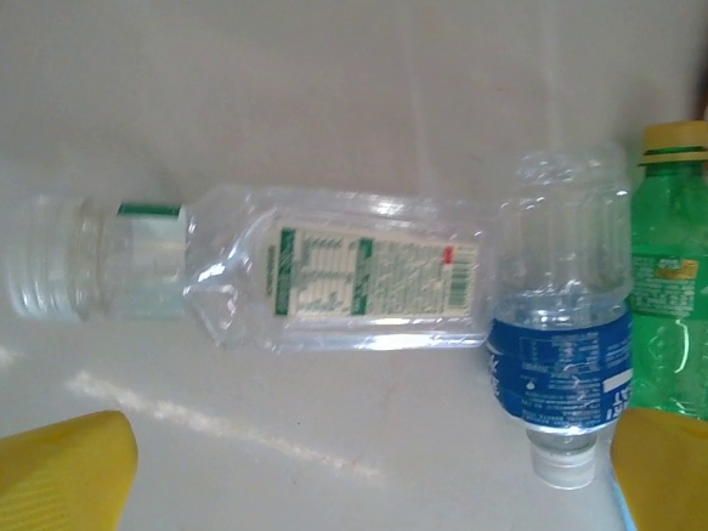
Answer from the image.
Query: Should a person facing the camera turn right to look at the blue-labelled bottle @ (564, 355)?
A. no
B. yes
Result: A
Query: Which edge of the blue-labelled bottle @ (564, 355), right or left as the camera sees it, should a person grab to hold it at the end nearest the gripper?
A. left
B. right
Result: A
Query: Gust hitting the green soda bottle @ (685, 318) on its outward-facing side: would it move left or right in the photo?
A. left
B. right
Result: A
